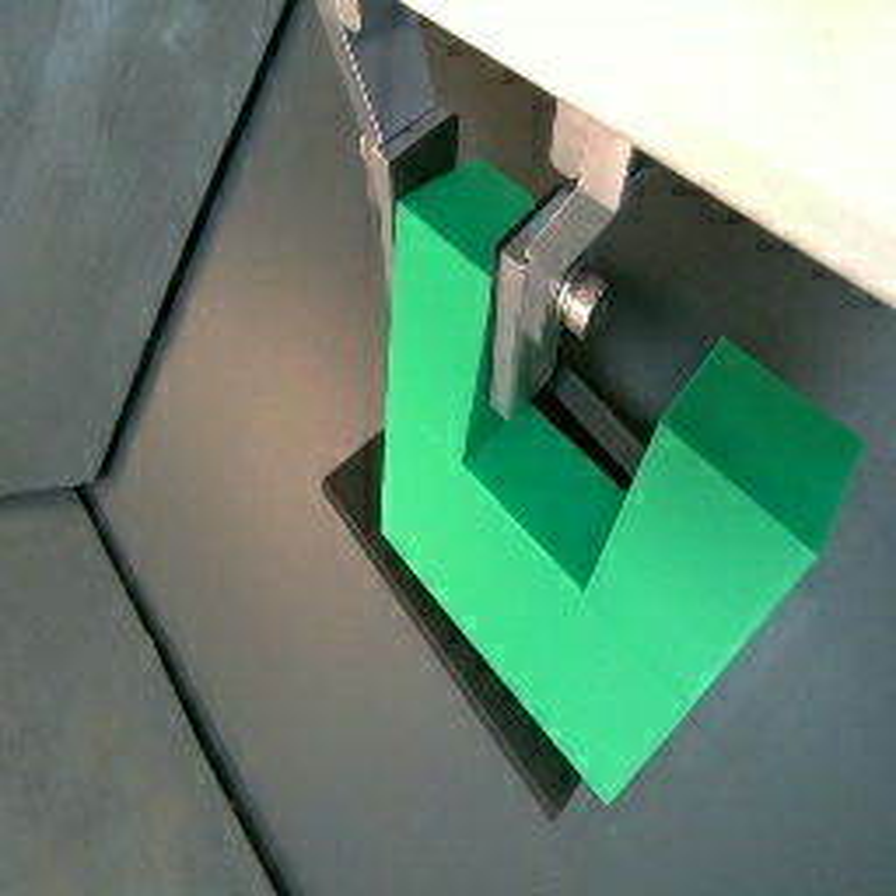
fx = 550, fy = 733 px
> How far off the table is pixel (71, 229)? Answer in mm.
41
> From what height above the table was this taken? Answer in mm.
205
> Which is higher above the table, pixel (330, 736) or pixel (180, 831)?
pixel (180, 831)
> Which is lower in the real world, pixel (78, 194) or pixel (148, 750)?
pixel (148, 750)
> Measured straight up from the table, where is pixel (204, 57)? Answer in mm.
23
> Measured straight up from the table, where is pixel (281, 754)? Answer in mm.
0
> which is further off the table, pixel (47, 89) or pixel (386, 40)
pixel (386, 40)
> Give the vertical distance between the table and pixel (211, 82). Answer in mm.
19
